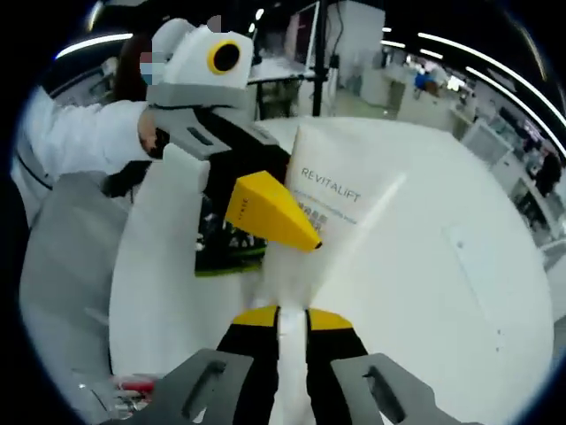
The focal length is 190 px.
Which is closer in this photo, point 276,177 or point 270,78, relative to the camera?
point 276,177

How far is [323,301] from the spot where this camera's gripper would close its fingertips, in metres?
0.08

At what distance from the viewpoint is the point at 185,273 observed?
0.686 feet

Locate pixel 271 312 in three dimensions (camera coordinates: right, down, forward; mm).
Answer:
(-13, 54, 100)

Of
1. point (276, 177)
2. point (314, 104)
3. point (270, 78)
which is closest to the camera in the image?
point (276, 177)

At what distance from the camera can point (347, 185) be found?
0.272ft

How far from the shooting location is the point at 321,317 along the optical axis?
9.4 cm

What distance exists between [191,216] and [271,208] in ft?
0.78

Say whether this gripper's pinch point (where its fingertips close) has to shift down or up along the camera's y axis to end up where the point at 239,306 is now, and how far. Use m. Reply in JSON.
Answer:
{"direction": "down", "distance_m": 0.041}

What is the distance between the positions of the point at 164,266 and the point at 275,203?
227 mm

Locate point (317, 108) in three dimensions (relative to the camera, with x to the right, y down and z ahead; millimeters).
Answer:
(101, -460, 664)

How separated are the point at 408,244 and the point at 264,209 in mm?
247

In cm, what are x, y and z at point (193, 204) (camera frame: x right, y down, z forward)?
(-16.8, -2.8, 28.2)

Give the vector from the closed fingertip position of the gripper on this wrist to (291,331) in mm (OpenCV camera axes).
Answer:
(-13, 62, 46)

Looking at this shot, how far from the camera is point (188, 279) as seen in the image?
0.671ft

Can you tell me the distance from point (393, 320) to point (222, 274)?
0.21 m

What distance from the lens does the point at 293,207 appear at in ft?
0.29

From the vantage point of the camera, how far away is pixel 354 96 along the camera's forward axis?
3049mm

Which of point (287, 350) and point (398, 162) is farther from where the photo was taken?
point (398, 162)

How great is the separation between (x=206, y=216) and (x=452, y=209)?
1.540 ft

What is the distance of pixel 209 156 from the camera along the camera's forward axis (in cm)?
8.2

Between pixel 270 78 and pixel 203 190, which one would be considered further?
pixel 270 78

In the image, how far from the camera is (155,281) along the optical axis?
0.20m

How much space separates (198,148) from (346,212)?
0.08 meters

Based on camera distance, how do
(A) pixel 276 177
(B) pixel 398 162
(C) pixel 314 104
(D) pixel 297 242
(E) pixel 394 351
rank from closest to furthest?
(D) pixel 297 242, (A) pixel 276 177, (E) pixel 394 351, (B) pixel 398 162, (C) pixel 314 104

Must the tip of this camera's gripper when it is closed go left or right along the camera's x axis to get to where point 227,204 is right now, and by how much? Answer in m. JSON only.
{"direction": "left", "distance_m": 0.045}

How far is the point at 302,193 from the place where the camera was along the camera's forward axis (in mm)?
93
